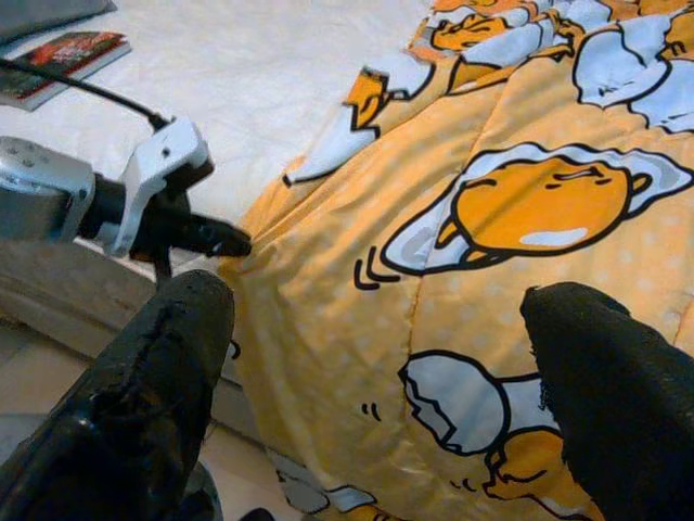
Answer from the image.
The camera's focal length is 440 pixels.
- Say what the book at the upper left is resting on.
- The book is resting on the white surface of the bed.
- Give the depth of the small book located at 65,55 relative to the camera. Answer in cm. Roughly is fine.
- 70 centimeters
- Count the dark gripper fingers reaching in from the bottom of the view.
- Two
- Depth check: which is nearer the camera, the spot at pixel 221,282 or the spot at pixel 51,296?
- the spot at pixel 221,282
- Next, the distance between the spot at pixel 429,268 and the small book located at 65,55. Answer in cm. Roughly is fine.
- 70 centimeters
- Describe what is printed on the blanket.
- It has cartoon egg characters and cracked eggshells with black outlines on a yellow-orange background with pale dots.
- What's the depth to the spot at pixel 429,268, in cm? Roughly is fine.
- 37 centimeters
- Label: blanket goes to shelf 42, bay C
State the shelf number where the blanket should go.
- Shelf 42
